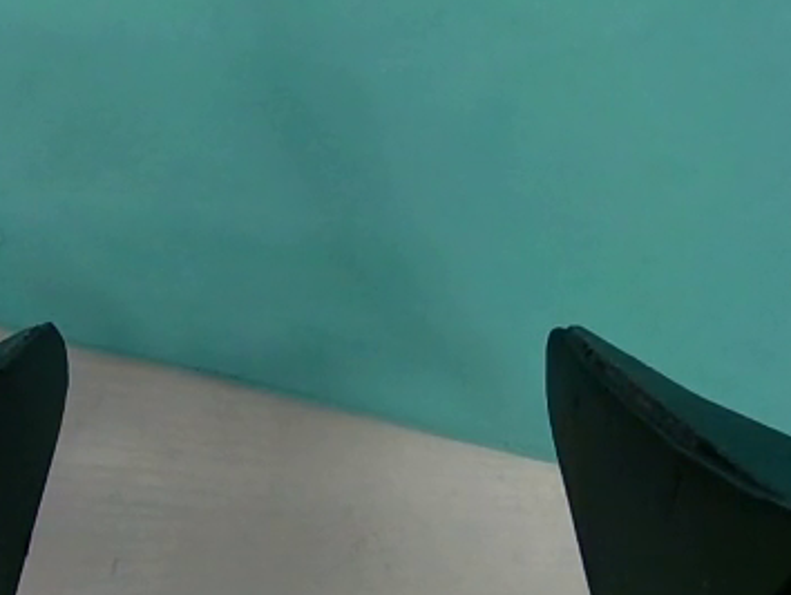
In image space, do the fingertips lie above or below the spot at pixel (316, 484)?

In the camera image, the fingertips are above the spot at pixel (316, 484).

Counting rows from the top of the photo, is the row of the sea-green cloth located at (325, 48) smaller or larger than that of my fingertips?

The row number is smaller for the sea-green cloth located at (325, 48).

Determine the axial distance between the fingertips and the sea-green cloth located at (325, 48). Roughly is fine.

10 cm more.

